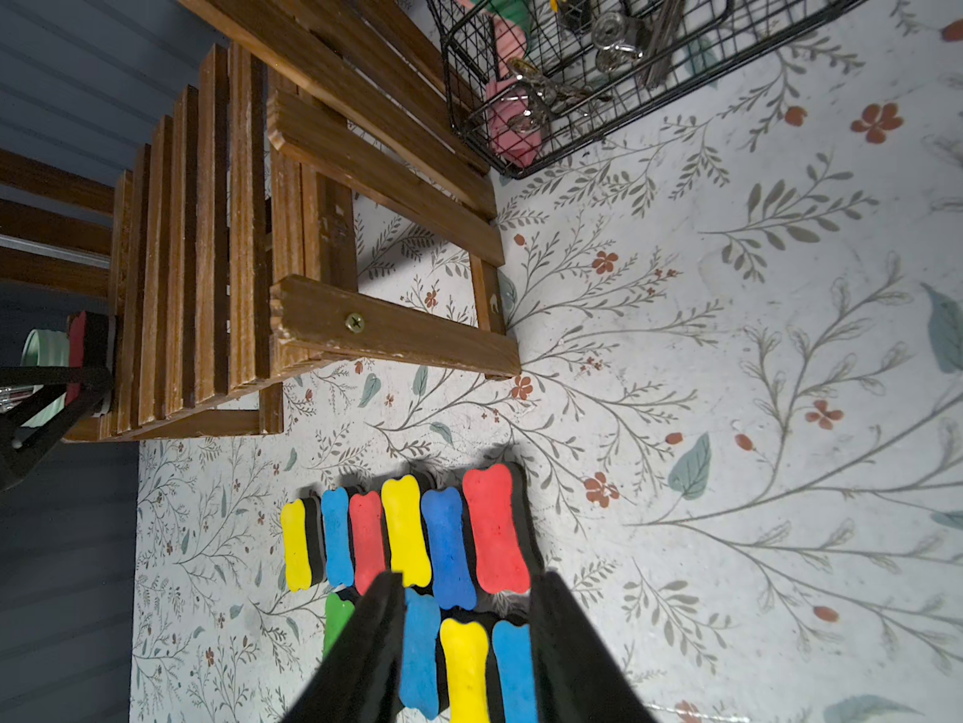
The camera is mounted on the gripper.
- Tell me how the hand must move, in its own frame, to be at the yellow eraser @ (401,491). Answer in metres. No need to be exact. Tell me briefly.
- Move 0.05 metres left, 0.13 metres down and 0.17 metres forward.
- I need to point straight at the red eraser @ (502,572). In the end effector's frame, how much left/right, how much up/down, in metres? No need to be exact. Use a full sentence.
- It's 0.02 metres right and 0.13 metres down in the gripper's frame.
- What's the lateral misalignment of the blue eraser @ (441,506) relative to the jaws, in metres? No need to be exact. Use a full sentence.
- To be in line with the blue eraser @ (441,506), the fingertips should slide 0.02 metres left.
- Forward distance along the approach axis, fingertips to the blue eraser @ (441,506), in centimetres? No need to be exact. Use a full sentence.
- The remaining forward travel before the fingers are even with the blue eraser @ (441,506) is 15 centimetres.
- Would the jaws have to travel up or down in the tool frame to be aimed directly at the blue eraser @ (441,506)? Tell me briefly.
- Move the gripper down.
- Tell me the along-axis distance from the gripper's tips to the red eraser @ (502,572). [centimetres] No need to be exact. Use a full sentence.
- The remaining forward travel before the fingers are even with the red eraser @ (502,572) is 11 centimetres.
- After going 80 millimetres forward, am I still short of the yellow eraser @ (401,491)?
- yes
